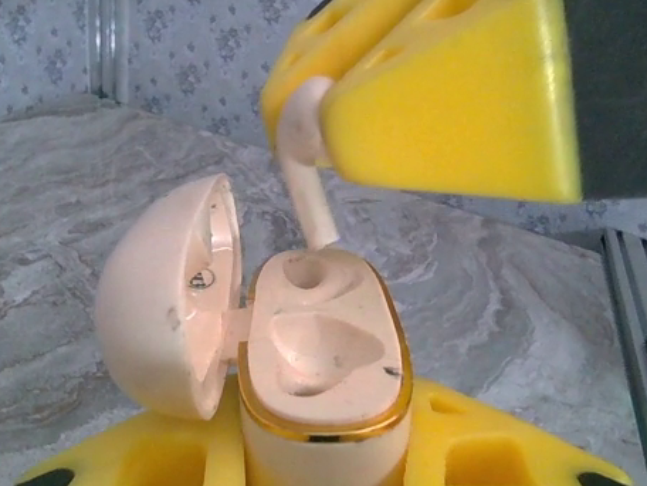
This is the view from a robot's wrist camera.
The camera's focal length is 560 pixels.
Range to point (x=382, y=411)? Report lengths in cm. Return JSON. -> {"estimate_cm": 6.4}
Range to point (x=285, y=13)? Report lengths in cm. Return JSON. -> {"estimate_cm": 70.5}
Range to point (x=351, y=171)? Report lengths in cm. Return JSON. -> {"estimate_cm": 9.0}
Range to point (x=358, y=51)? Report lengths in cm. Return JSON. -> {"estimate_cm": 10.8}
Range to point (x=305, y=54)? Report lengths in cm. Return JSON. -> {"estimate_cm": 10.7}
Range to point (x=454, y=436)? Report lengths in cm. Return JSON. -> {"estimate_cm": 7.1}
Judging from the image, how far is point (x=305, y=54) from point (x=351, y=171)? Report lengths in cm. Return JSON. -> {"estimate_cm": 3.2}
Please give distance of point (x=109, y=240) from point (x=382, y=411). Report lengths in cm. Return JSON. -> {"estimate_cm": 47.1}
